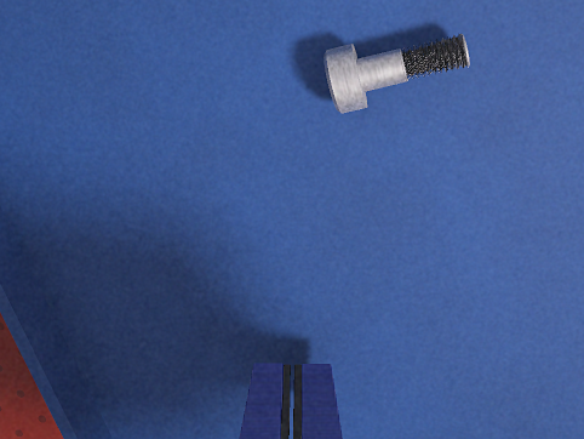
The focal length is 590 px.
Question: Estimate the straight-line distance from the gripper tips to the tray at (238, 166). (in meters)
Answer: 0.061 meters.

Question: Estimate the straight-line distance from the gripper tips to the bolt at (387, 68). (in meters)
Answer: 0.089 meters.

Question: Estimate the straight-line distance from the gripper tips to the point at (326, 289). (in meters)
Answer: 0.028 meters.

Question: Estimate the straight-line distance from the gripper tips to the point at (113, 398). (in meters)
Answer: 0.059 meters.

